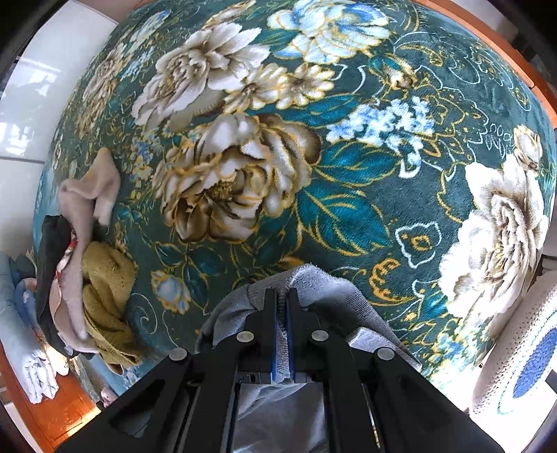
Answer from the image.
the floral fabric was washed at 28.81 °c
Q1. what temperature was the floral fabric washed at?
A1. 28.81 °c

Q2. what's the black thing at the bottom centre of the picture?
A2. a robot gripper

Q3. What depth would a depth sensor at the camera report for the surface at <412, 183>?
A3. around 189 millimeters

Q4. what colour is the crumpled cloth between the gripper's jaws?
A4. grey

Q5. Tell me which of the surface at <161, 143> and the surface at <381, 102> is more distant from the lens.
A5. the surface at <161, 143>

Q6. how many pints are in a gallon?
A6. 8 pints

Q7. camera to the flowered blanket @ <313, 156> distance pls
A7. around 219 millimeters

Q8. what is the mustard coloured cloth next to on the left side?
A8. a pinkish beige cloth

